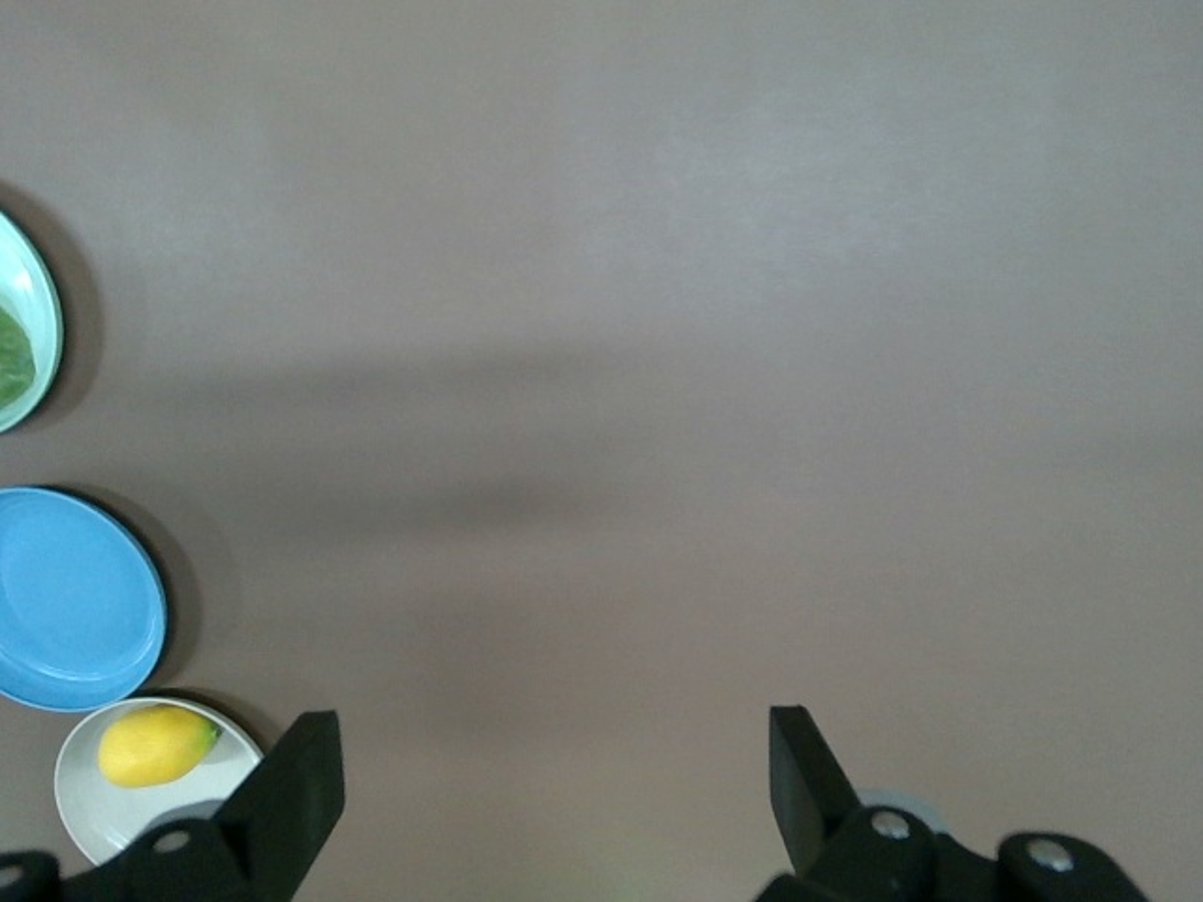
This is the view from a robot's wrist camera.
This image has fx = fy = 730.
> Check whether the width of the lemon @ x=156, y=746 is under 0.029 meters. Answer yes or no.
No
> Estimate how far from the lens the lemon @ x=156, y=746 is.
58.8 centimeters
